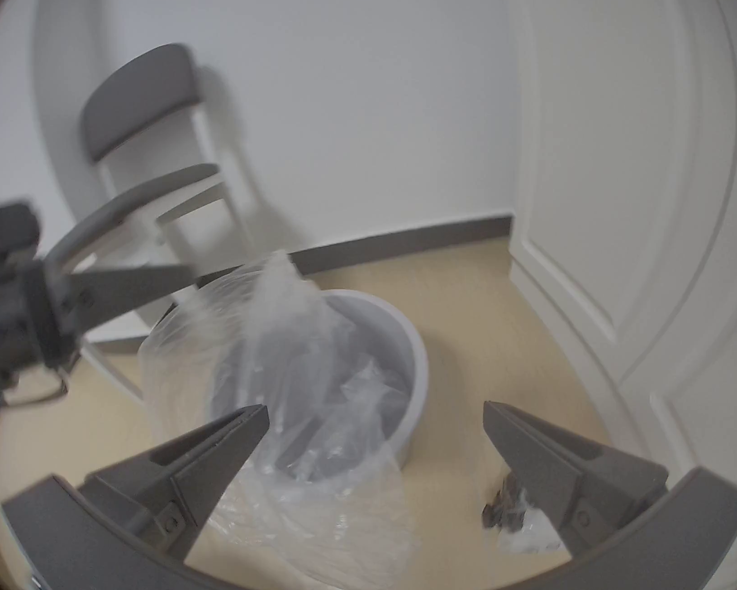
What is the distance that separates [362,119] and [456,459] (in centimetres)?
74.6

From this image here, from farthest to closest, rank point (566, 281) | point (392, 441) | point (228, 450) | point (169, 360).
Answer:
1. point (169, 360)
2. point (566, 281)
3. point (392, 441)
4. point (228, 450)

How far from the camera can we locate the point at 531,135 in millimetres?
328

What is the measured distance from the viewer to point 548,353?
1.332ft

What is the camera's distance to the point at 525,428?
6.4 centimetres

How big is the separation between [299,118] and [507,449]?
693 mm

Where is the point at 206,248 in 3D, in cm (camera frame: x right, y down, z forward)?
(-54.9, -15.4, 69.3)

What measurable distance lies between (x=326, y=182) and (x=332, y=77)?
10.83 inches

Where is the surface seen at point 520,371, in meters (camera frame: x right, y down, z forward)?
(0.298, 0.152, 0.397)

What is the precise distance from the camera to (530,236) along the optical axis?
0.44m

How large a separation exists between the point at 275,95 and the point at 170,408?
0.82 m

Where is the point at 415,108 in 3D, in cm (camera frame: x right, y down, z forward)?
(11.8, -47.2, 49.0)

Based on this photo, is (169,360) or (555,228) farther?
(169,360)

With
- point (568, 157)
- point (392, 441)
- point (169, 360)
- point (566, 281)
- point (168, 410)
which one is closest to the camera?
point (392, 441)

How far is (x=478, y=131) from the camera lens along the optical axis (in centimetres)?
52.4

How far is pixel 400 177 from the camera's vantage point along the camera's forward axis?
609 millimetres

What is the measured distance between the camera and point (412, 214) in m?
0.68

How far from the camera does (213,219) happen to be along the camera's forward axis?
24.96 inches

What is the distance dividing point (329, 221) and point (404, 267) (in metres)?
0.27

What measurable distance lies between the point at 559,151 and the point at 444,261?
455 mm

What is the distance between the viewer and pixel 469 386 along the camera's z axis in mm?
405

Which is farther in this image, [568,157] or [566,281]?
[566,281]

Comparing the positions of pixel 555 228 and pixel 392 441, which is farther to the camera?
pixel 555 228
